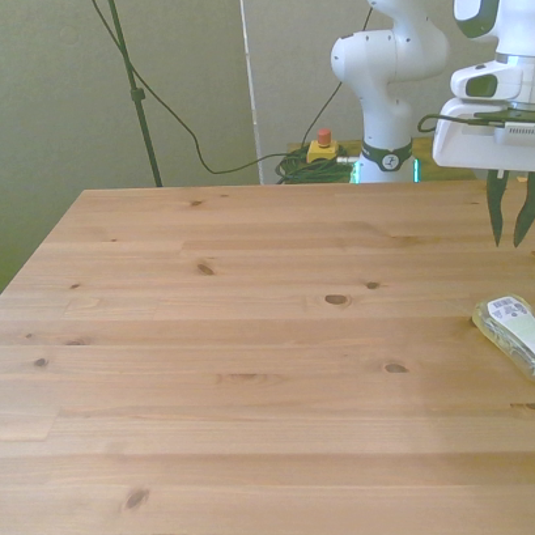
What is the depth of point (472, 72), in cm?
55.5
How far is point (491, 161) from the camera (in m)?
0.581
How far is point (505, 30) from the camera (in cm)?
53.4
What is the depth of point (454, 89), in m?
0.547
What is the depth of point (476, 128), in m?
0.572
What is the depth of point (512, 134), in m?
0.565
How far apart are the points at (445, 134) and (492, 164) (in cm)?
6.4
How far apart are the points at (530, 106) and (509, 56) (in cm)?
5.6
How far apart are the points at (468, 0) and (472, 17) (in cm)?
2.1
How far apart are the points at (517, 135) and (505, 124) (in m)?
0.017
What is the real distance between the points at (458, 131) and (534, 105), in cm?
8.0
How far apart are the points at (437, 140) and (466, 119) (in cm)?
3.8
